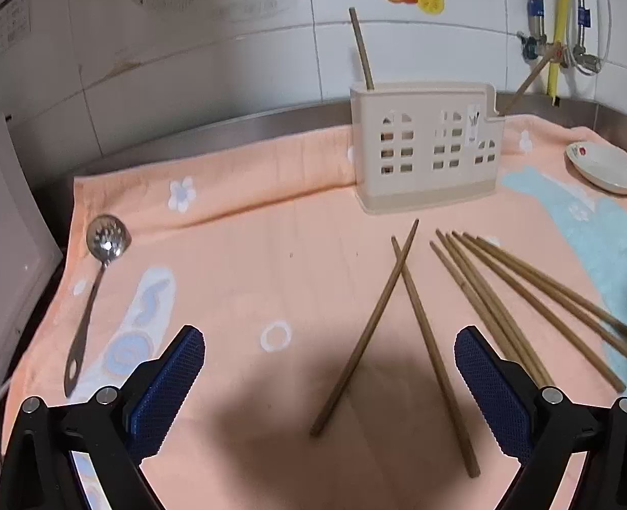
Depth estimate for the point at (234, 130), please.
a) 0.364 m b) 0.648 m
Answer: a
Depth estimate for the point at (416, 414), please.
a) 0.280 m b) 0.171 m
Answer: b
Depth estimate for the point at (465, 3), please.
a) 0.169 m b) 0.091 m c) 0.315 m
Answer: c
